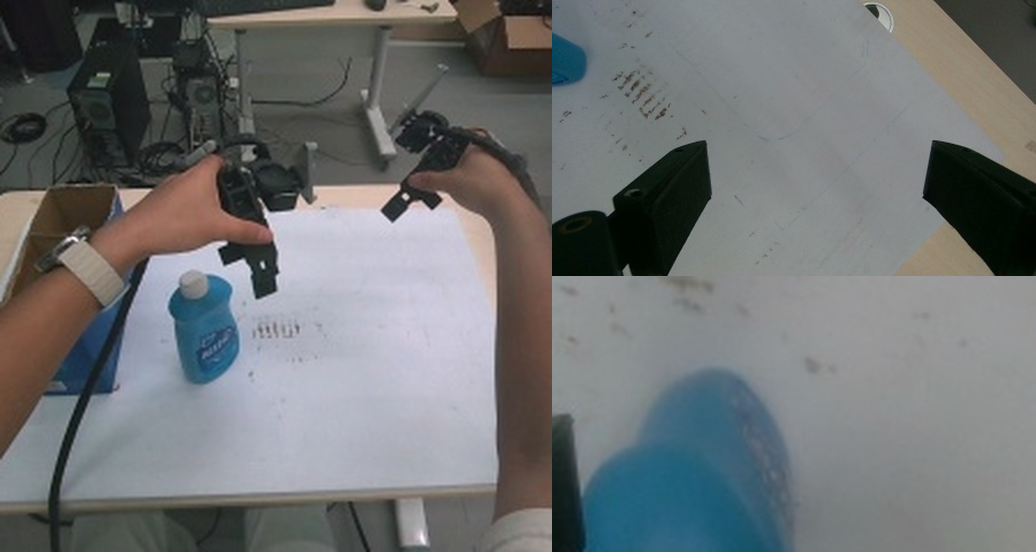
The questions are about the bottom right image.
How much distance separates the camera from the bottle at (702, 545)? 0.16 meters
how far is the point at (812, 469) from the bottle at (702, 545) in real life 0.17 meters
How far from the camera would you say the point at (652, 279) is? 0.30 meters
